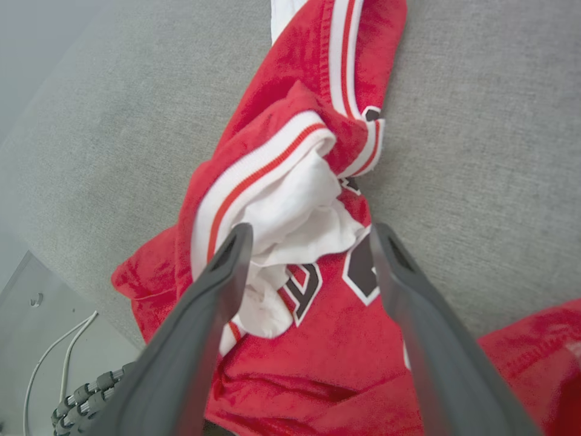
I need the actual distance from the surface at (414, 104) to the surface at (476, 135), not the on-screen one.
I'd say 4.2 cm.

What distance separates the surface at (142, 224) from the camera?
Estimated at 25.0 cm.

Would you say the surface at (414, 104) lies more than 30 cm from where the camera is?
no

depth of the surface at (343, 266)
Maybe 14.8 cm.

